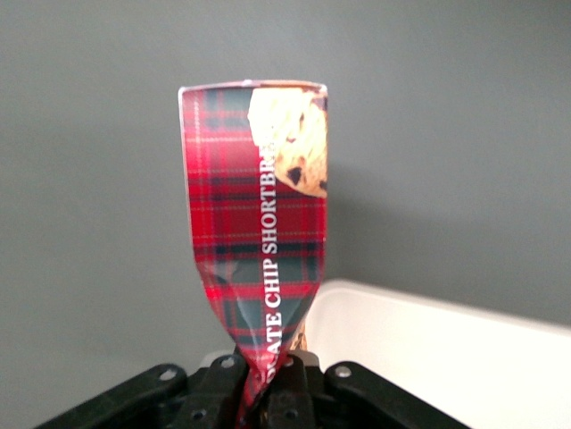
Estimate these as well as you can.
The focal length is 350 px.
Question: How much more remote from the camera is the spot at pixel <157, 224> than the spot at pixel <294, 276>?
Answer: 205 mm

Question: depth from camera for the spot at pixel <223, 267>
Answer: 105 mm

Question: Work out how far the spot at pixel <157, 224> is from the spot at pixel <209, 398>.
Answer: 243 mm

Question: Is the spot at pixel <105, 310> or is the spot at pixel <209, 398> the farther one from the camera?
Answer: the spot at pixel <105, 310>

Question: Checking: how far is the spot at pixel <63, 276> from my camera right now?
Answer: 330 mm

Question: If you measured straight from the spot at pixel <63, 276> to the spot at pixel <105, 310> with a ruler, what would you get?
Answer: 51 mm

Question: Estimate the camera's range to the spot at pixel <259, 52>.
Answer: 271 mm

